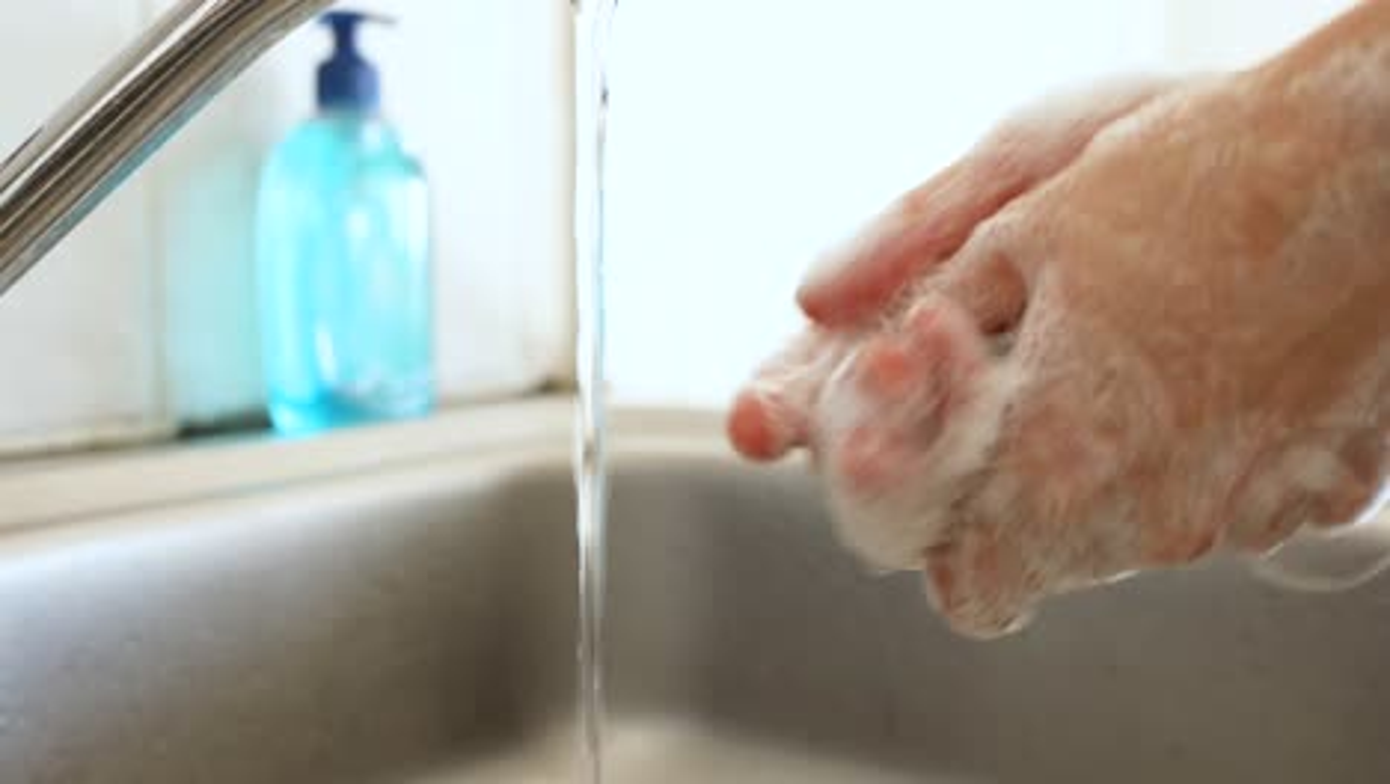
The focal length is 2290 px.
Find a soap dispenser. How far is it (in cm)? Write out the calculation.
Location: (346, 259)
Endpoints: (343, 13), (346, 423)
Size in the image = sqrt((346 - 343)^2 + (423 - 13)^2) = 410 px
Physical size ≈ 18.0 cm
Distance = focal length * physical size / size in the image = 2290 * 18.0 / 410 = 100.5 cm
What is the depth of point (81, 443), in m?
0.92
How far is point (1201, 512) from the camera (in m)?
0.59
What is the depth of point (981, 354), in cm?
59.7
